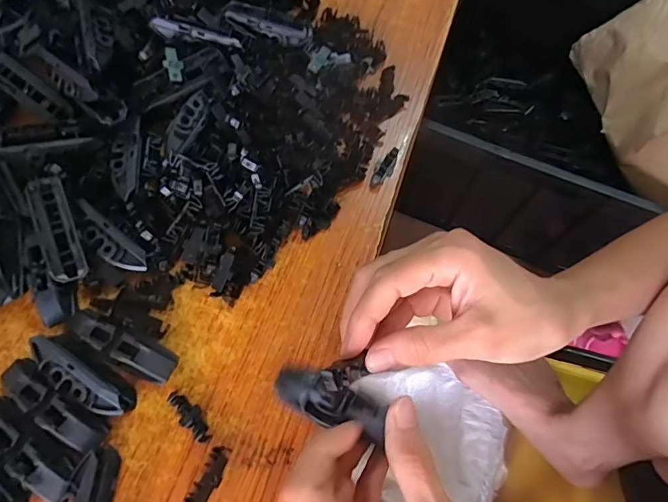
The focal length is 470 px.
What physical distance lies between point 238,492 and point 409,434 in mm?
122

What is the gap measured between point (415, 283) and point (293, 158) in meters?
0.16

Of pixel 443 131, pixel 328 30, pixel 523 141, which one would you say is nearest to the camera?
pixel 328 30

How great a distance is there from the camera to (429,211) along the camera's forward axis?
954 mm

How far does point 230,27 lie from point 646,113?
2.254 ft

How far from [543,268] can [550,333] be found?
2.636 feet

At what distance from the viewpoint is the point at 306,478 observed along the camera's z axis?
198mm

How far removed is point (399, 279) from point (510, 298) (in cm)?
5.3

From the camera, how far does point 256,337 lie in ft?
1.00

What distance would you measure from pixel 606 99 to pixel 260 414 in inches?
32.82

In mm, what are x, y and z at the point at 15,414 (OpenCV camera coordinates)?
(-176, 91, 267)

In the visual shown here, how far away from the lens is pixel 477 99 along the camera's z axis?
32.88 inches

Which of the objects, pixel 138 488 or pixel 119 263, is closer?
pixel 138 488

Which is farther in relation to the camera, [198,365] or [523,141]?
[523,141]

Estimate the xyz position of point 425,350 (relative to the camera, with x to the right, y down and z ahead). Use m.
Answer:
(0.043, 0.047, 0.219)

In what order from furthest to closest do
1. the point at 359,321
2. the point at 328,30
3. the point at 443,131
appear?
the point at 443,131, the point at 328,30, the point at 359,321

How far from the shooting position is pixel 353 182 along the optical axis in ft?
1.13

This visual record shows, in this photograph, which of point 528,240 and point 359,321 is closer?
point 359,321

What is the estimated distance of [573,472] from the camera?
42.6 cm

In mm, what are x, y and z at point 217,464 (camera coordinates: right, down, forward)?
(-65, 120, 268)

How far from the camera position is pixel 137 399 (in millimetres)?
289

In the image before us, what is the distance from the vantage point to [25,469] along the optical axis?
25.8 centimetres

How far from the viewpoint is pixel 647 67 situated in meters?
0.73
